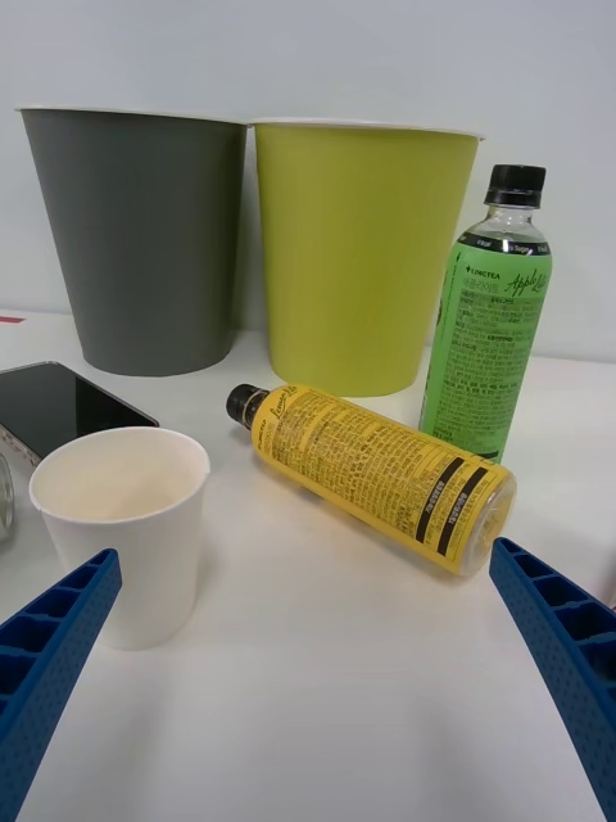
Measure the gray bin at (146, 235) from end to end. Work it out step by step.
Actual size ≈ 22.7 cm
Opposite edges: (116, 371), (134, 113)
Size in pixels = sqrt((134 - 116)^2 + (371 - 113)^2) = 259 px
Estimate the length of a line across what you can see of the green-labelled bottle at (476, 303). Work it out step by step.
Actual size ≈ 6.1 cm
Opposite edges: (441, 294), (538, 319)
Size in pixels = sqrt((538 - 441)^2 + (319 - 294)^2) = 100 px
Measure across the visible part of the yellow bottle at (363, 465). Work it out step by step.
Actual size ≈ 6.0 cm
Opposite edges: (341, 508), (388, 419)
Size in pixels = sqrt((388 - 341)^2 + (508 - 419)^2) = 101 px
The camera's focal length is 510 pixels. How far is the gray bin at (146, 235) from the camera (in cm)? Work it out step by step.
Depth = focal length * actual size / size in pixels = 510 * 22.7 / 259 = 44.7 cm
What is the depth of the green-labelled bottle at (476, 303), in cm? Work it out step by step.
Depth = focal length * actual size / size in pixels = 510 * 6.1 / 100 = 31.1 cm
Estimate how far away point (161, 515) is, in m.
0.19
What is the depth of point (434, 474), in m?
0.26
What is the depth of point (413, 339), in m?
0.48
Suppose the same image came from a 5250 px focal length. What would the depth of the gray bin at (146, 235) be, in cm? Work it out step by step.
Depth = focal length * actual size / size in pixels = 5250 * 22.7 / 259 = 460.1 cm
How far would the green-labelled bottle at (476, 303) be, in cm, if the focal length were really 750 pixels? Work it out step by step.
Depth = focal length * actual size / size in pixels = 750 * 6.1 / 100 = 45.8 cm
